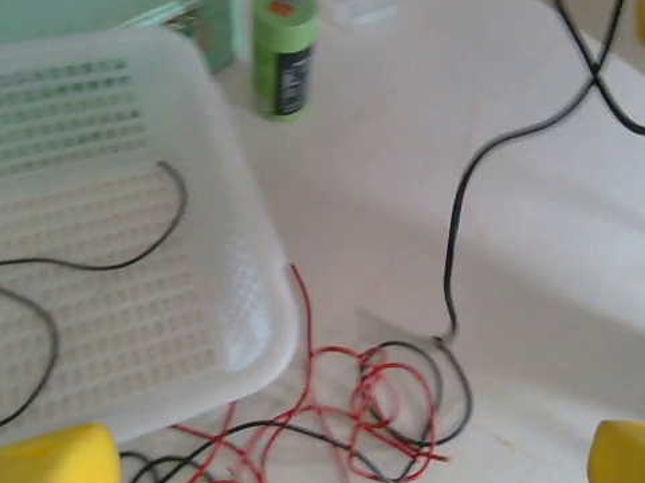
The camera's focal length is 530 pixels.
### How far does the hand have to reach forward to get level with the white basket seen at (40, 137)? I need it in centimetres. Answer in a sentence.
Measured along the approach axis, the fingertips are short of the white basket seen at (40, 137) by 30.9 centimetres.

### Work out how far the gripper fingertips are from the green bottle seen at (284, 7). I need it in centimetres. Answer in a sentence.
Distance from the claw tips to the green bottle seen at (284, 7) is estimated at 36.9 centimetres.

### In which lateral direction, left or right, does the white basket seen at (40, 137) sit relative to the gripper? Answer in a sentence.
Aligning the TCP with the white basket seen at (40, 137) requires a shift to the left.

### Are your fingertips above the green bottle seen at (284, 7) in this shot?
No.

